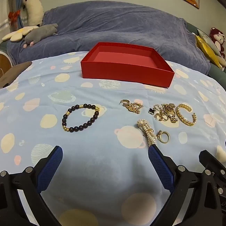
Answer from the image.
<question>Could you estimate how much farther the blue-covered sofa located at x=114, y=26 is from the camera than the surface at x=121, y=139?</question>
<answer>731 mm.</answer>
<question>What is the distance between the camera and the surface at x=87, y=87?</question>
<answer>238 mm.</answer>
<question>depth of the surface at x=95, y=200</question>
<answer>98 mm.</answer>
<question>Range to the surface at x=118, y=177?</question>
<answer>121 mm.</answer>
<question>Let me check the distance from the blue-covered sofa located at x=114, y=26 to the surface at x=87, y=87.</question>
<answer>1102 mm.</answer>
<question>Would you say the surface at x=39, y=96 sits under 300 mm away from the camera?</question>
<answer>Yes.</answer>
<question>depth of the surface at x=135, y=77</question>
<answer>256 mm.</answer>
